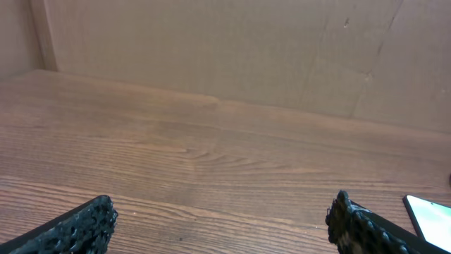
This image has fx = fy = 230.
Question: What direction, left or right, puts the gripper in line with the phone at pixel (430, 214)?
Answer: right

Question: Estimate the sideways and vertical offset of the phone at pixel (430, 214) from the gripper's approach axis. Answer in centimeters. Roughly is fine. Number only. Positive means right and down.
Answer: (30, 19)

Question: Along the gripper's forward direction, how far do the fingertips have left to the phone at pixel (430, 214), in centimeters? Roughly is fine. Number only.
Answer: 17

